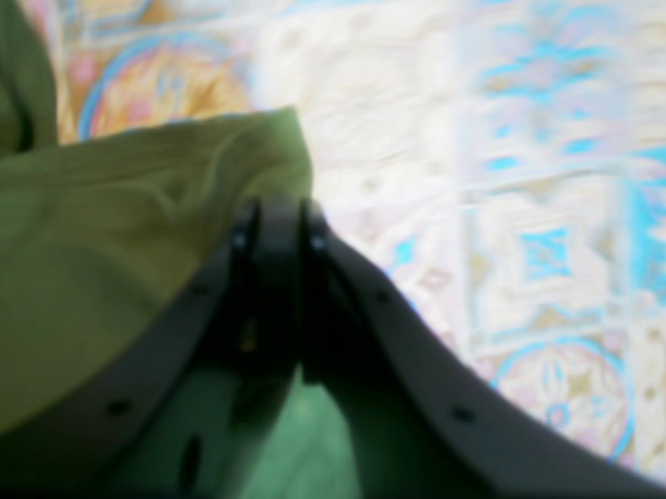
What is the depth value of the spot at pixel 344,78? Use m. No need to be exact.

Estimated at 0.21 metres.

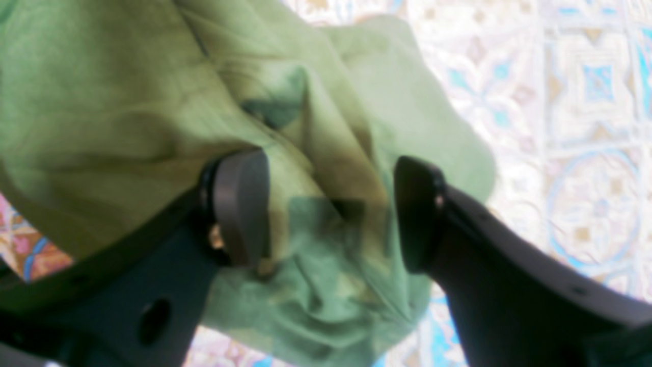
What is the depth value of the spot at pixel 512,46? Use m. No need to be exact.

Estimated at 0.19 metres.

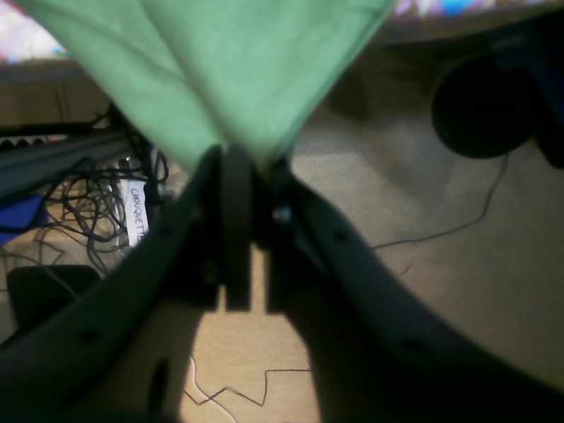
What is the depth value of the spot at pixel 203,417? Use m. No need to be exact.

Estimated at 1.26 metres.

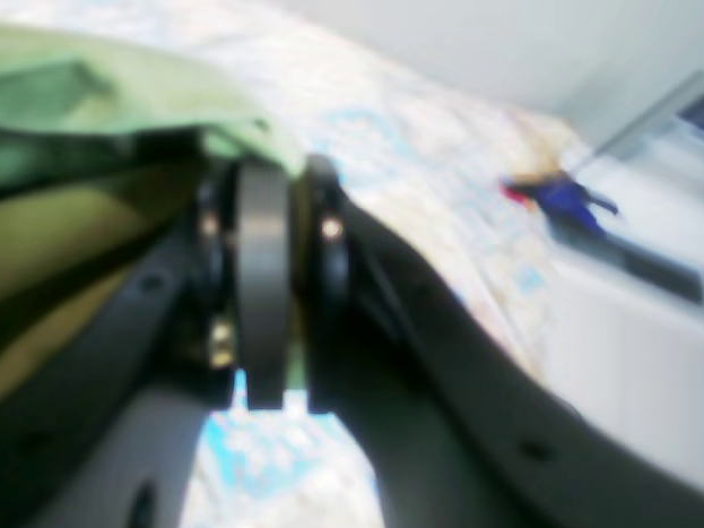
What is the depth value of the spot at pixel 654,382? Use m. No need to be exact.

Estimated at 0.58 metres.

